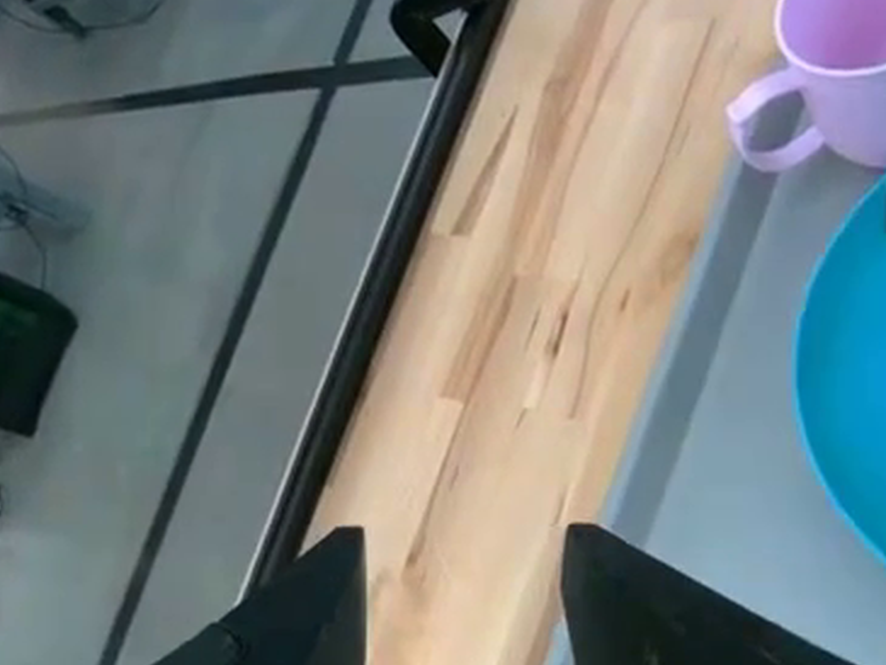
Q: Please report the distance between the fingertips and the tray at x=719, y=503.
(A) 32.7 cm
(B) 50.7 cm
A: (A) 32.7 cm
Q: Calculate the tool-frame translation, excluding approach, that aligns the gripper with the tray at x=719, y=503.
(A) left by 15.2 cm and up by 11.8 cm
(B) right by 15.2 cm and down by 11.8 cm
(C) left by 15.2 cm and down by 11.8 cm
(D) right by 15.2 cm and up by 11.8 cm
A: (B) right by 15.2 cm and down by 11.8 cm
